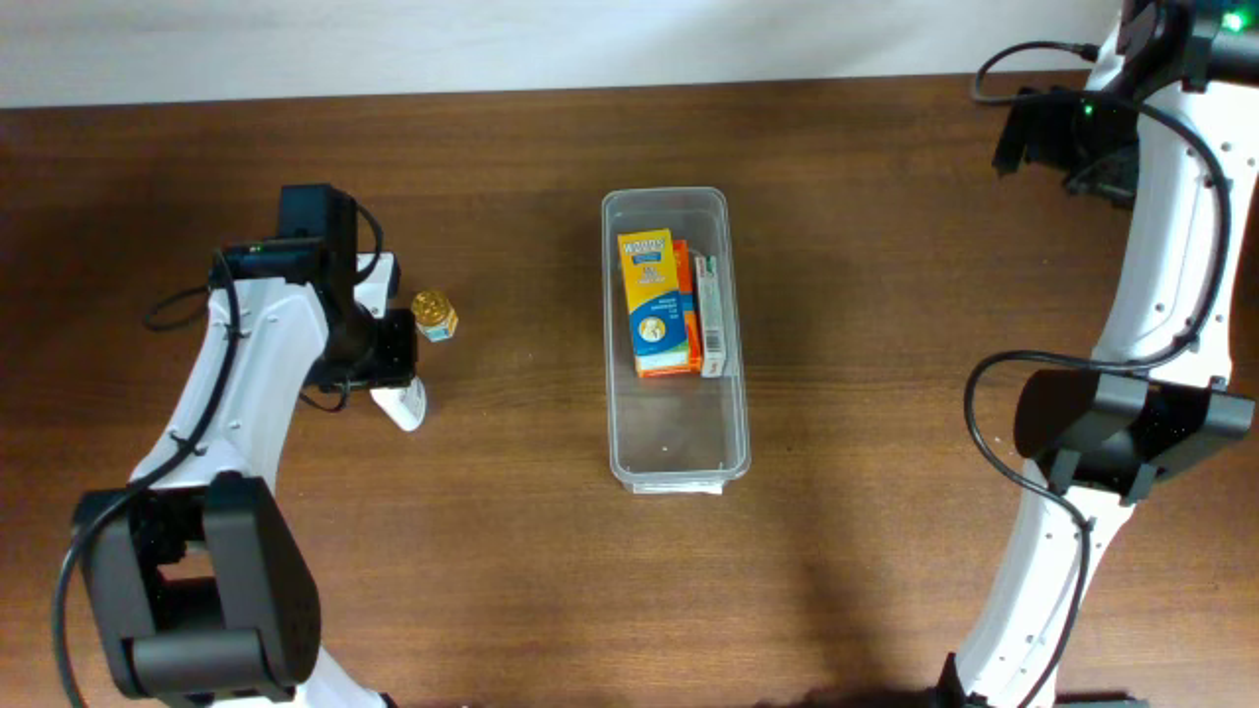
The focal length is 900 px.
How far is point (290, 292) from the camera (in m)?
0.584
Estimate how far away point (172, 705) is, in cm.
48.6
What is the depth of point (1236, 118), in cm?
52.8
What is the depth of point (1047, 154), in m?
0.710
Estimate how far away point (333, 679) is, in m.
0.601
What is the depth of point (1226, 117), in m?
0.528
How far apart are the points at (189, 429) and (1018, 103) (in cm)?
66.0
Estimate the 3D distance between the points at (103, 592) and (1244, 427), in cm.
63.1
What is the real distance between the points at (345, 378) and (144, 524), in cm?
31.1
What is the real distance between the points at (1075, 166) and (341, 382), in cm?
62.9
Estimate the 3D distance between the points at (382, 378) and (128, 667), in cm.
34.9
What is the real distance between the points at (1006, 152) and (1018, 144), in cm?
1.2
